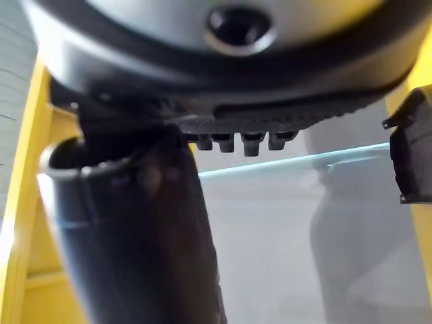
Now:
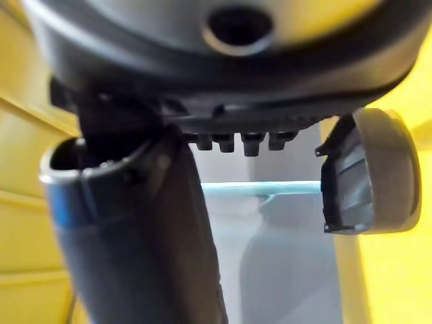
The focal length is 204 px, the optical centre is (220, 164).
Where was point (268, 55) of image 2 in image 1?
on the gripper
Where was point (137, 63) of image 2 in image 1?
moved
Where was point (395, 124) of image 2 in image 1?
out of view
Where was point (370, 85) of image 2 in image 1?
on the gripper
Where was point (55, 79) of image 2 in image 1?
on the gripper
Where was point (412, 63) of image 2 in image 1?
on the gripper
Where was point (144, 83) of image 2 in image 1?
on the gripper
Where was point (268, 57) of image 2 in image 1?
on the gripper
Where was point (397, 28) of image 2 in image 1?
on the gripper
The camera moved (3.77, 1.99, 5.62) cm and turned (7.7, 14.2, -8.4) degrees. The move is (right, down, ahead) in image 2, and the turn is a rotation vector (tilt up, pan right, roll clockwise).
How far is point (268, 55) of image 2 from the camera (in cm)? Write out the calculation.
Match in image 1: it moves with the camera, so can't triangulate
Depth ≈ 5.4 cm
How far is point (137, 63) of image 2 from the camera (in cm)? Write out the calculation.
Match in image 1: it moved, so can't triangulate
Depth ≈ 5.2 cm
